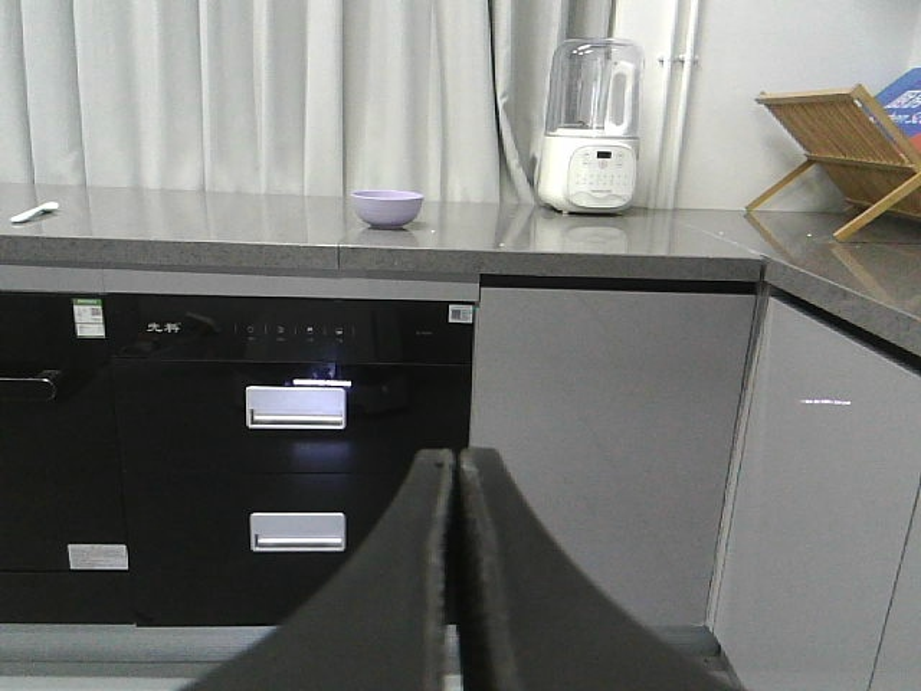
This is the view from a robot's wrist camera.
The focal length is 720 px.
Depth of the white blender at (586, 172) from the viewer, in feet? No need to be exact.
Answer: About 5 feet.
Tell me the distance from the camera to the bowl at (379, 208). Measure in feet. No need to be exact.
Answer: About 4 feet.
